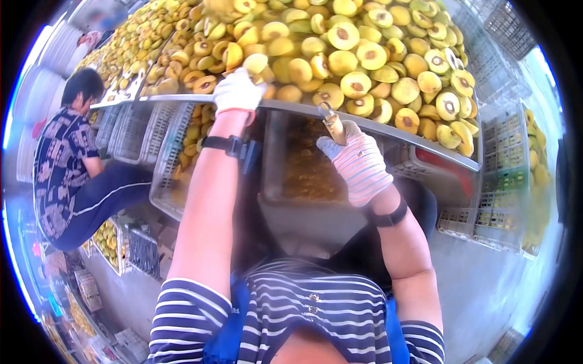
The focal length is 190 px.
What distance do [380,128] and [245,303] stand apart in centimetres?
39.6

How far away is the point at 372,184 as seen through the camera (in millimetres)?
254

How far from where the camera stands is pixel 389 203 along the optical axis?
0.255 metres

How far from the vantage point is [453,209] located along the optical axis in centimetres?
60.1

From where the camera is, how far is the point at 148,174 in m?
0.616

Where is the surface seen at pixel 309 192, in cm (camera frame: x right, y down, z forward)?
(9.5, 5.0, 75.6)

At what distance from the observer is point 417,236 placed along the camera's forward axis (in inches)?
9.73

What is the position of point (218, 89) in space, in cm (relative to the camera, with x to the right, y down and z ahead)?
(-14.0, -18.7, 33.6)

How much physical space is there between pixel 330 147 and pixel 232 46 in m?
0.353

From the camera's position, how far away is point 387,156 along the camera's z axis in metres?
0.760

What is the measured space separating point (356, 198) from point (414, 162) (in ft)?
1.365

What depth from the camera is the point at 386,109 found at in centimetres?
34.5

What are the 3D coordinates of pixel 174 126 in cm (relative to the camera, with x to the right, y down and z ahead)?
(-47.6, -23.0, 67.4)

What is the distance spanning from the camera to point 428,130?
1.101 feet

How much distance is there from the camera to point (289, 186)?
77.1 centimetres
